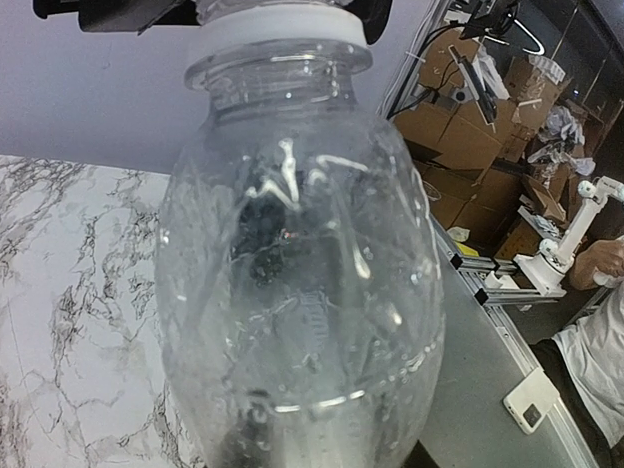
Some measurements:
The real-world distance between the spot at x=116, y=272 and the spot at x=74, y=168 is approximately 283 mm.
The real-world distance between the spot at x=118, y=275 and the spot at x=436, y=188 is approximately 2360 mm.
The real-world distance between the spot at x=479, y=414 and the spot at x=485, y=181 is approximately 2485 mm.
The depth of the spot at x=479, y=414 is 405 mm.
